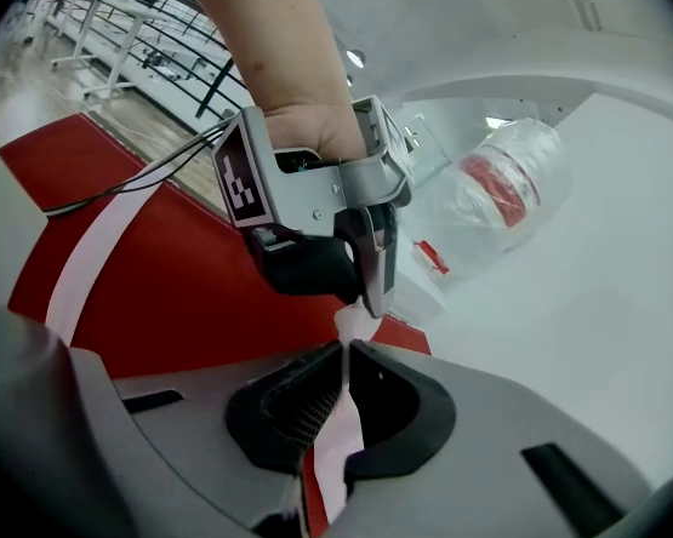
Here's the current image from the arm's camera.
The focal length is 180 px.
Q1. What's the depth to the spot at (370,305) (cm)?
A1. 14.8

Q2. I want the one farther from the camera, the spot at (275,383) or the spot at (182,229).
A2. spot at (182,229)

Q3. how far away is the spot at (400,175) from the camera in this shot
Measure in cm.
A3. 11.1

Q4. Find the depth of the spot at (352,212). Measure in cm.
A4. 11.8

